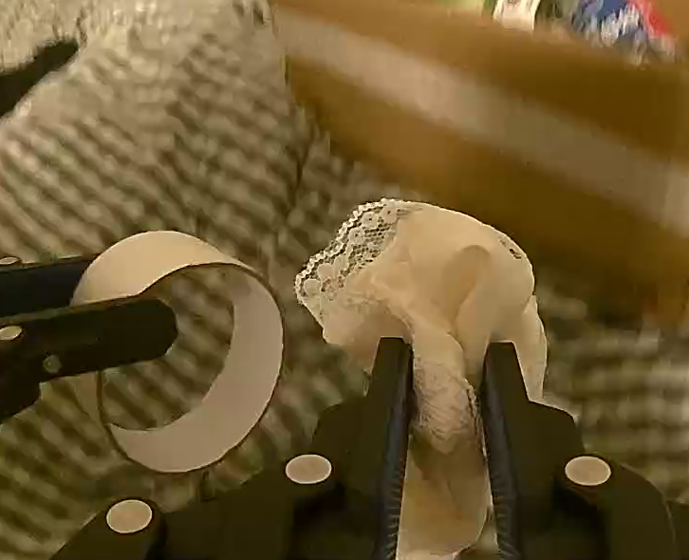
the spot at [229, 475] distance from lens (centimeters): 28.3
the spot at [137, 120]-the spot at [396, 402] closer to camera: spot at [396, 402]
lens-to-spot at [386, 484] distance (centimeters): 8.0
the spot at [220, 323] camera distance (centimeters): 34.2
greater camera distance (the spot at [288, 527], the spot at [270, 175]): spot at [270, 175]
